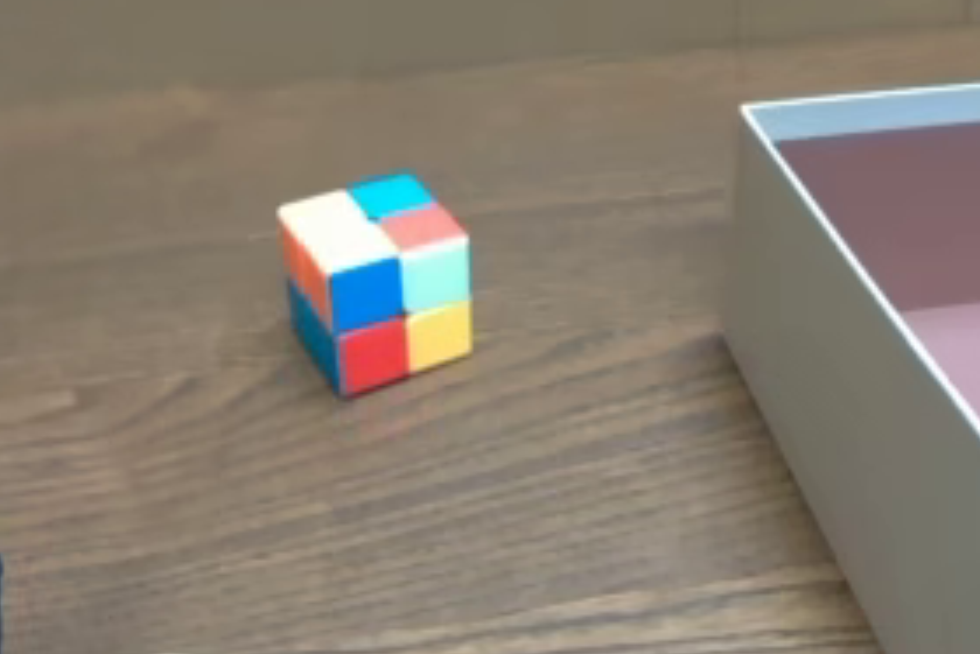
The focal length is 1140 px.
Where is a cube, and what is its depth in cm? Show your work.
Location: (372, 239)
Opposite edges: (352, 188), (409, 376)
Apparent size = √((409 − 352)² + (376 − 188)²) = 196 px
Physical size ≈ 6.7 cm
Depth = focal length × physical size ÷ apparent size = 1140 × 6.7 ÷ 196 = 39.0 cm
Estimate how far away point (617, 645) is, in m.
0.294
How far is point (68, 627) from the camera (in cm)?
29.8
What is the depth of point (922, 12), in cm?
66.2
